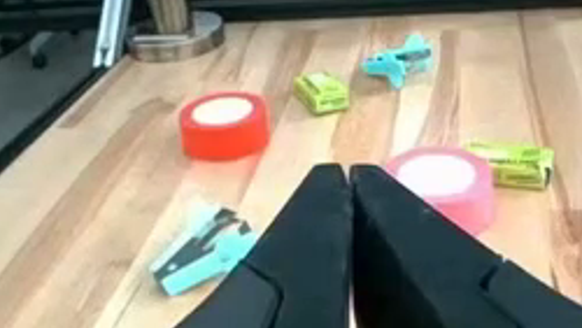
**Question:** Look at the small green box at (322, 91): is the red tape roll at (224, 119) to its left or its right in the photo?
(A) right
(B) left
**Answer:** B

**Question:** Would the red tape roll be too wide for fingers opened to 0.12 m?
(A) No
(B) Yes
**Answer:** A

